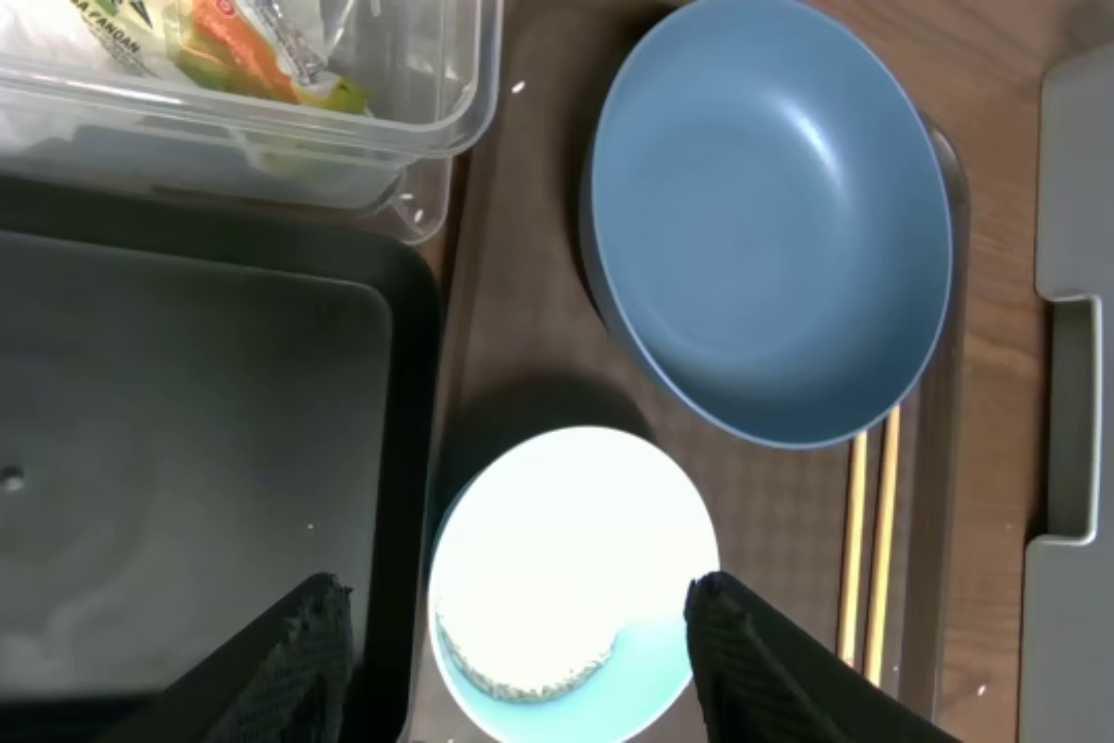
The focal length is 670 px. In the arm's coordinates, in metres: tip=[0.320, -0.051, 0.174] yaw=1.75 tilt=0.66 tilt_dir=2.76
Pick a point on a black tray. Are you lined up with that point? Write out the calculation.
Black tray: at (145, 364)
Where the gripper would land if it went straight down: (333, 496)
Offset right in the picture ≈ -0.069 m
Offset up in the picture ≈ 0.048 m
Picture right, in the arm's axes = (cos(yaw), sin(yaw)) = (cos(1.75), sin(1.75)) = (-0.178, 0.984)
Picture up, in the arm's axes = (-sin(yaw), cos(yaw)) = (-0.984, -0.178)
Move = offset right × picture right + offset up × picture up = -0.069 × (-0.178, 0.984) + 0.048 × (-0.984, -0.178) = (-0.035, -0.076) m
Target = tip + move = (0.320, -0.051) + (-0.035, -0.076) = (0.285, -0.127) m
Length of the move = √((-0.035)² + (-0.076)²) = 0.084 m
Lined up (within 0.02 m)? 0.084 ≥ 0.02, so no
